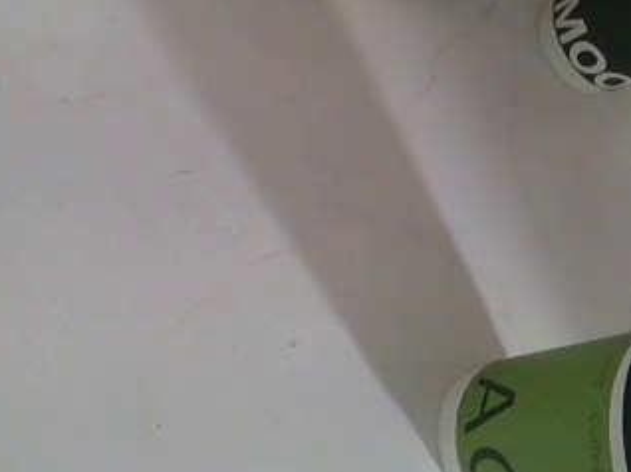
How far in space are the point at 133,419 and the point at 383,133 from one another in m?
0.165

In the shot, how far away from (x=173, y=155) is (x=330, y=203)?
72 mm

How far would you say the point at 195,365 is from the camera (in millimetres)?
285

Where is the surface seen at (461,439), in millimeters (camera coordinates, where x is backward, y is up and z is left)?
(-319, -79, -56)

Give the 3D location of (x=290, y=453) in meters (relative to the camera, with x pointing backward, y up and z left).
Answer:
(-0.299, -0.080, 0.010)

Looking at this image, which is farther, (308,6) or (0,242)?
(308,6)

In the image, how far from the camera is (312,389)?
0.309 meters

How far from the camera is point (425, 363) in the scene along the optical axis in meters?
0.341

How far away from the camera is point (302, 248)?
0.318m

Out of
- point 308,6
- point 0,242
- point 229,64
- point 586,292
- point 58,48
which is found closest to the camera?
point 0,242

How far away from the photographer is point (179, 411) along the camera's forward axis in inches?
10.98

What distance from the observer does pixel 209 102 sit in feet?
1.008

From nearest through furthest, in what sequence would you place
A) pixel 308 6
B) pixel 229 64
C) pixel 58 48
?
pixel 58 48 → pixel 229 64 → pixel 308 6

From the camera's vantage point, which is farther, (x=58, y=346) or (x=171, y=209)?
(x=171, y=209)

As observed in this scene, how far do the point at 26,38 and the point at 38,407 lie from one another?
12.9 cm

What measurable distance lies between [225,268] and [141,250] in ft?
0.110

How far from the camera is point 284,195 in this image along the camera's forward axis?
31.8 centimetres

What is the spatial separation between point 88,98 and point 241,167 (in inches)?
2.59

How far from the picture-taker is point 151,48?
29.8cm

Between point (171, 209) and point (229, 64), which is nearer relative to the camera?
point (171, 209)

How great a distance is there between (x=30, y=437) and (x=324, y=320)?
0.392 ft

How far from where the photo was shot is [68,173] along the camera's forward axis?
27.2 centimetres

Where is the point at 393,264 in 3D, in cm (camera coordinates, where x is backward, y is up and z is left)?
(-34.2, -1.2, -3.3)
